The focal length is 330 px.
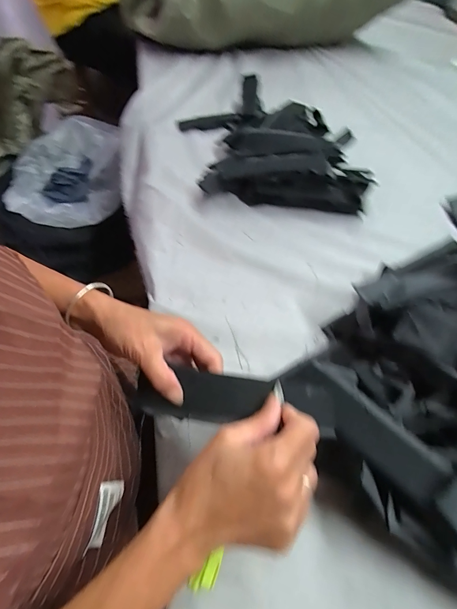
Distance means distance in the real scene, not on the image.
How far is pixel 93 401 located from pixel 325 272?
0.385m

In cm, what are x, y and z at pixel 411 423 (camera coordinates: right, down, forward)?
(17.2, 11.2, 30.6)

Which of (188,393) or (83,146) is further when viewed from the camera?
(83,146)

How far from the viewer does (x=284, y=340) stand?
1.469 ft

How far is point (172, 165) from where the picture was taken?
2.193 feet

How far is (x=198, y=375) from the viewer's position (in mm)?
303

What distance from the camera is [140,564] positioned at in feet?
0.687

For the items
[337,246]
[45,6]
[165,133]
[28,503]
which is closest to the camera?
[28,503]

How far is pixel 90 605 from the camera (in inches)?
8.00

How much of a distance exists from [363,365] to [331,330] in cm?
7.3

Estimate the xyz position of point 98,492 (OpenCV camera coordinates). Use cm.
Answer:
(-12.0, 17.4, 30.2)

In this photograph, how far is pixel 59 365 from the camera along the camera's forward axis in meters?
0.234

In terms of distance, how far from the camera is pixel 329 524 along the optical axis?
1.074ft

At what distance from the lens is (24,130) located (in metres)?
1.054

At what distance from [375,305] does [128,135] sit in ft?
2.279

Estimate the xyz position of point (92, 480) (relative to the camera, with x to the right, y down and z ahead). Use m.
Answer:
(-0.120, 0.155, 0.287)

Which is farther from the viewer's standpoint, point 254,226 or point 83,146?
point 83,146

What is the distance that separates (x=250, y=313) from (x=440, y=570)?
32.3 cm

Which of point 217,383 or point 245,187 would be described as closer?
point 217,383

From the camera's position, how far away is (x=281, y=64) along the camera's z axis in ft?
3.282

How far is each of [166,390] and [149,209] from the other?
402mm

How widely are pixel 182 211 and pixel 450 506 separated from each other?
524mm

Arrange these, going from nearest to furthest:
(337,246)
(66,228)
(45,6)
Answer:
1. (337,246)
2. (66,228)
3. (45,6)
